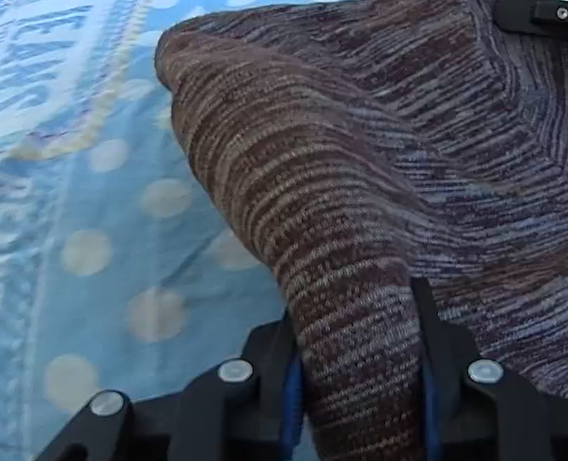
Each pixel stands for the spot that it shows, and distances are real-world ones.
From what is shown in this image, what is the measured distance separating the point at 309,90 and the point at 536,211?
10.8 cm

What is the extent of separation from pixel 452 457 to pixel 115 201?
8.99 inches

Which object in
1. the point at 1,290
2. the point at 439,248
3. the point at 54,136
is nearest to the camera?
the point at 439,248

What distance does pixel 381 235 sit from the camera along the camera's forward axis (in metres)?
0.11

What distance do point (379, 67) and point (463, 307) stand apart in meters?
0.11

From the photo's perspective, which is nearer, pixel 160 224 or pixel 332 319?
pixel 332 319

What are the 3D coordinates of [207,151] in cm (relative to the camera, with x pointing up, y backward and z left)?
(2.5, -13.4, 2.5)

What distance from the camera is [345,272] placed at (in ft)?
0.32

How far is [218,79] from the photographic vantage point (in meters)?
0.14

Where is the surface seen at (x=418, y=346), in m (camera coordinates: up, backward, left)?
(-0.026, -0.090, -0.029)

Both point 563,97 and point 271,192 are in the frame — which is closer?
point 271,192

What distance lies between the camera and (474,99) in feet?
0.54

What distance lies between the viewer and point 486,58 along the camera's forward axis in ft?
0.52

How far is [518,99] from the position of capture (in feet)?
0.53

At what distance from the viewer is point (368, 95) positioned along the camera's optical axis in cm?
17.2

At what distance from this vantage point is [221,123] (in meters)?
0.13

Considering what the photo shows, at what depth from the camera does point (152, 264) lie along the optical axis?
8.64 inches

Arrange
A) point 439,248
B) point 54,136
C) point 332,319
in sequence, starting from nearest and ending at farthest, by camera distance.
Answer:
point 332,319
point 439,248
point 54,136

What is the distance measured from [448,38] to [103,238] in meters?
0.21

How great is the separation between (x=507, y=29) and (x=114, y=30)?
350 mm

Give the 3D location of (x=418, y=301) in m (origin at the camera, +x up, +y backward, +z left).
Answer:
(-0.018, -0.101, -0.032)

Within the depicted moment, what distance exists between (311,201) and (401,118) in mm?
85

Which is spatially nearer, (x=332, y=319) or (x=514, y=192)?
(x=332, y=319)
